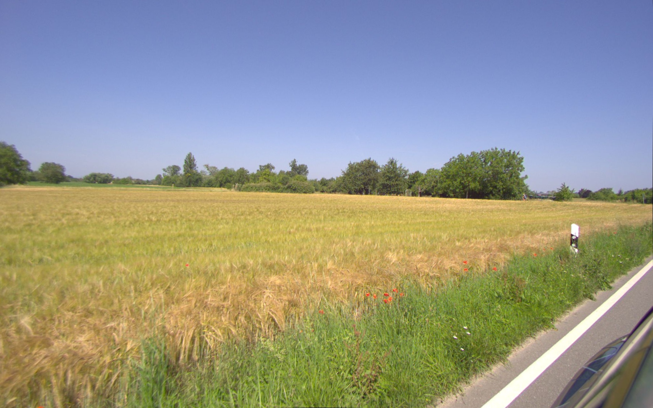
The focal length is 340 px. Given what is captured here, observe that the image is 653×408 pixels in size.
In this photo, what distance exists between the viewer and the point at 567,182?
7480cm

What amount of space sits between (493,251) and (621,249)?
11.2 ft

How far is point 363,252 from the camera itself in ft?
24.4

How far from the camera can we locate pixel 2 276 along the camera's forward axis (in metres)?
4.92

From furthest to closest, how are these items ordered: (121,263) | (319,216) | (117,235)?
(319,216) → (117,235) → (121,263)

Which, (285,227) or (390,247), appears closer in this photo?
(390,247)

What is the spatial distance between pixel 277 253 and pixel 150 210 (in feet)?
43.9

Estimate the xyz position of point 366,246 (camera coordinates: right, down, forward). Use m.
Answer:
(1.16, 1.16, 8.85)

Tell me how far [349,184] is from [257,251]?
71.9 metres

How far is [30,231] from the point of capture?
9.95 m

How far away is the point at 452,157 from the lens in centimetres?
7159

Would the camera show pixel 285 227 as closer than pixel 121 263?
No

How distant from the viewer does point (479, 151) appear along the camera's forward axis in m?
70.1

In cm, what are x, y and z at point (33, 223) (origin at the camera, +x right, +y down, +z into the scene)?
(-949, 73, 1108)

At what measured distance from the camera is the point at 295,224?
45.3 feet

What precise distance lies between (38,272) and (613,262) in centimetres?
1082

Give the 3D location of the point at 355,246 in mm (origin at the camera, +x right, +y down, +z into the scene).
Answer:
(865, 1139, 8624)

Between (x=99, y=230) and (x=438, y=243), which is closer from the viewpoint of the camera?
(x=438, y=243)

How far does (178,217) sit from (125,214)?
2410 mm

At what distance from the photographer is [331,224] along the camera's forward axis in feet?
48.5

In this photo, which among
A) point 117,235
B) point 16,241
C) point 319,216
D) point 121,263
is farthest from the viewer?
point 319,216

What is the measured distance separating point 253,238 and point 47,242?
16.8 ft

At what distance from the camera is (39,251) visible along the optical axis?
7354mm
